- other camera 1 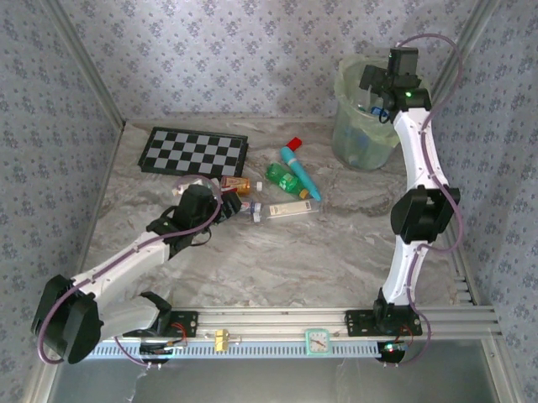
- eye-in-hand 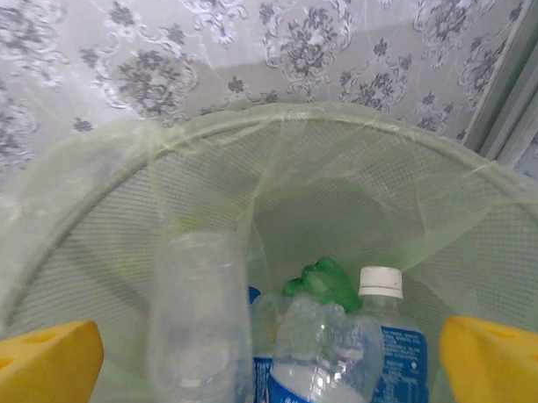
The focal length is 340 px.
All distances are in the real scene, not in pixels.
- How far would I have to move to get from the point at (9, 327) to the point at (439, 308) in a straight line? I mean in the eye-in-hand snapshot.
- about 245 mm
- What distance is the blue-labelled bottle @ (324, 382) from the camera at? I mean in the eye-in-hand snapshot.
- about 173 mm
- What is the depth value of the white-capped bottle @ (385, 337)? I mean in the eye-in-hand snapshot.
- about 216 mm
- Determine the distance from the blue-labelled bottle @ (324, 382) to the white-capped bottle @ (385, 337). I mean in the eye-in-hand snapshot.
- about 63 mm
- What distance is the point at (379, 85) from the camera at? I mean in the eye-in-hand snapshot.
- about 294 mm
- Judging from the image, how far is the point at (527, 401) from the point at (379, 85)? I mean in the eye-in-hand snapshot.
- about 271 mm
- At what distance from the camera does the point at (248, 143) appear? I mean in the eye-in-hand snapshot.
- about 221 mm
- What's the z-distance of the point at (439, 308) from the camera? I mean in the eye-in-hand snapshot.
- about 232 mm
